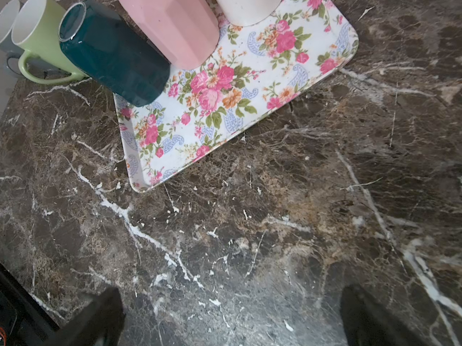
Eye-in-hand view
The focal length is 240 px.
1. Hey, the place where the dark teal mug seen at (101, 43) is: how would the floral tray seen at (270, 58) have to move to get there, in the camera's left/right, up/down and forward/back? I need it in cm. Use signs: + is right and down and forward.
(-19, -1, -2)
2. With fingers that open to 4 centimeters, is the dark teal mug narrow enough for the gripper to close around it? True or false?
false
